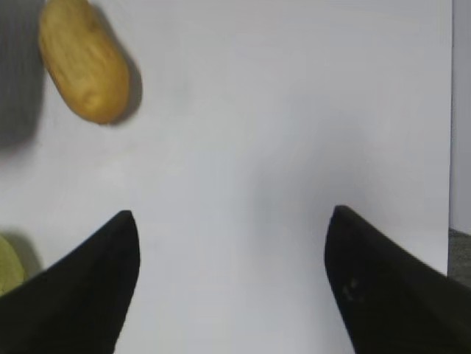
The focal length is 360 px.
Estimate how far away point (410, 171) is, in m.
0.375
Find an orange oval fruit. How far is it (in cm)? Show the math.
Pixel: (83, 62)
Edge pixels: (51, 78), (113, 42)
Apparent size = sqrt((113 - 51)^2 + (78 - 42)^2) = 72 px
Real size: about 6.1 cm
Distance = focal length * real size / apparent size = 360 * 6.1 / 72 = 30.5 cm
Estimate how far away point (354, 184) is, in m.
0.372
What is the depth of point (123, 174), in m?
0.359
